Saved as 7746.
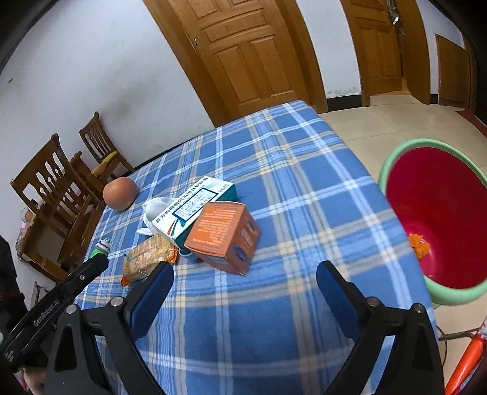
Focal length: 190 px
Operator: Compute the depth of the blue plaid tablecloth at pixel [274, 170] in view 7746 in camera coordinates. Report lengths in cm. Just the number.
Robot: 23.1
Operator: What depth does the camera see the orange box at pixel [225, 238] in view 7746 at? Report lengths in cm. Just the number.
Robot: 14.0
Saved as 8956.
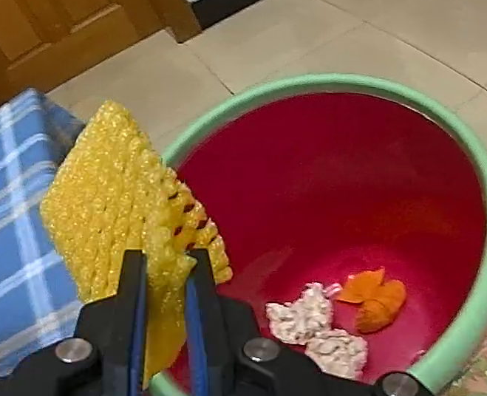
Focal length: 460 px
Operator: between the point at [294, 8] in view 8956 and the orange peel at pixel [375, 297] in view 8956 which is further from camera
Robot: point at [294, 8] in view 8956
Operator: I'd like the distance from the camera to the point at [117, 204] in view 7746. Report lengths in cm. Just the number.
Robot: 31.2
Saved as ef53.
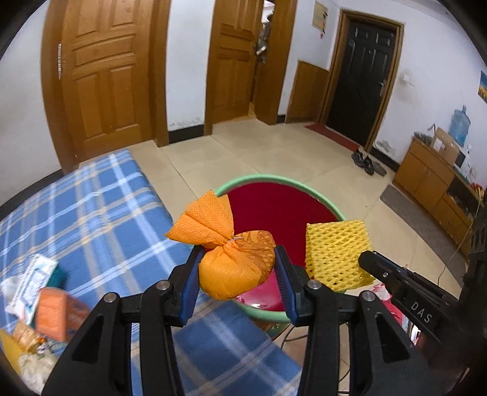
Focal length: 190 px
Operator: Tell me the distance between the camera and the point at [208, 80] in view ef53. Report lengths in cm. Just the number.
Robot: 133.3
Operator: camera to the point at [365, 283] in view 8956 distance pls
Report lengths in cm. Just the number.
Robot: 46.7
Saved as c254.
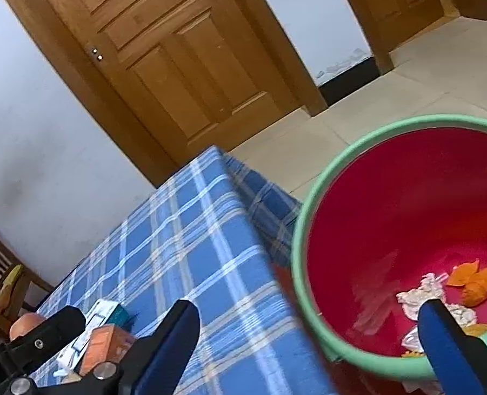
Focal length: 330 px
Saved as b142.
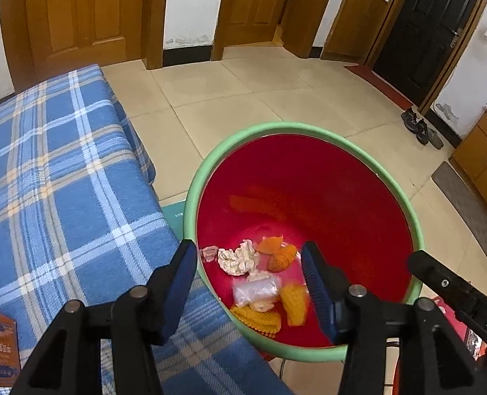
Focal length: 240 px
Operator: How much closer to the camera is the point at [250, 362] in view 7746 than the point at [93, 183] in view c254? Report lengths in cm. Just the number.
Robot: 154.6
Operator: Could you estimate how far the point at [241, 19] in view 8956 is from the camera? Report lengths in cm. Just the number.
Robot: 160.5
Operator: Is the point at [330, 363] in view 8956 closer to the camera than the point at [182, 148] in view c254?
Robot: Yes.
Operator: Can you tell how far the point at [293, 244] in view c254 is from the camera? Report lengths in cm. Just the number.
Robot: 30.3
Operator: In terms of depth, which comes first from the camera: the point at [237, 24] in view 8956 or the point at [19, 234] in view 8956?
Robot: point at [19, 234] in view 8956
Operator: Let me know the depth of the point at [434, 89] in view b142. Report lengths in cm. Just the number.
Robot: 164.1
